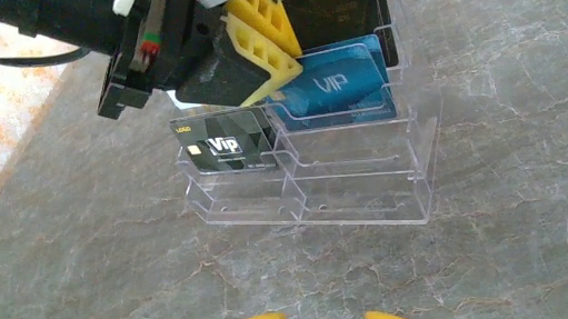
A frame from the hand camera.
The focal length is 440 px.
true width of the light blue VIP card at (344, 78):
0.05m.
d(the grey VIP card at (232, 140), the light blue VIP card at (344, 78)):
0.11m.
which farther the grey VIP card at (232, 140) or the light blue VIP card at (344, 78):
The grey VIP card.
